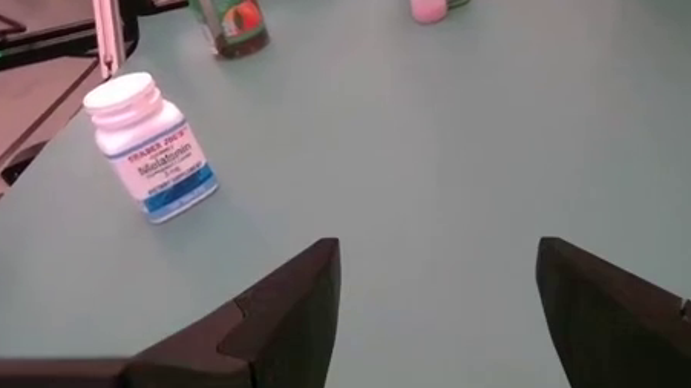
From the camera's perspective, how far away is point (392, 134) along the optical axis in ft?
1.113

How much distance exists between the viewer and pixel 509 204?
260 millimetres

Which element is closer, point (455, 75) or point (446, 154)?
point (446, 154)

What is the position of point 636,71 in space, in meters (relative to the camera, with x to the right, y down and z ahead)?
(0.204, -0.086, 0.325)

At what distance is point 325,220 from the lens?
28.8 cm

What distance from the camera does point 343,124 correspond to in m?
0.363

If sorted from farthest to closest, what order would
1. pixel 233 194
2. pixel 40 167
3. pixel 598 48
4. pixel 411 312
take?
pixel 40 167 → pixel 598 48 → pixel 233 194 → pixel 411 312

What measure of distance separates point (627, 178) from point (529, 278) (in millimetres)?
86

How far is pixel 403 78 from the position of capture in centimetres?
39.5

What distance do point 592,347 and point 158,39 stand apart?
24.77 inches

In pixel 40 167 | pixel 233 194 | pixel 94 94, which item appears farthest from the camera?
pixel 40 167

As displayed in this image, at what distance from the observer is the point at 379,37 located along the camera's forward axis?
46.6 centimetres

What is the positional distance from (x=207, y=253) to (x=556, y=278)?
23.2 cm

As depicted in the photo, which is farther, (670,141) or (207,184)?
(207,184)

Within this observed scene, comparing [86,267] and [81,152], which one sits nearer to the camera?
[86,267]

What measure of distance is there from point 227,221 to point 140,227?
6.1 cm

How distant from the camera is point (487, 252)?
240 millimetres

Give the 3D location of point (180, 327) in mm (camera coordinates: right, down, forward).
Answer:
(-81, 65, 255)

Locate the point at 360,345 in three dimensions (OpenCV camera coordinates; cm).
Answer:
(0.7, 6.6, 22.0)

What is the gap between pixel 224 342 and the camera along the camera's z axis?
63 millimetres

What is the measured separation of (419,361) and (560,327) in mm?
123

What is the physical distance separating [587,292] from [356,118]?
0.295 metres

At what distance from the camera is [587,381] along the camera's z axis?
8.2cm
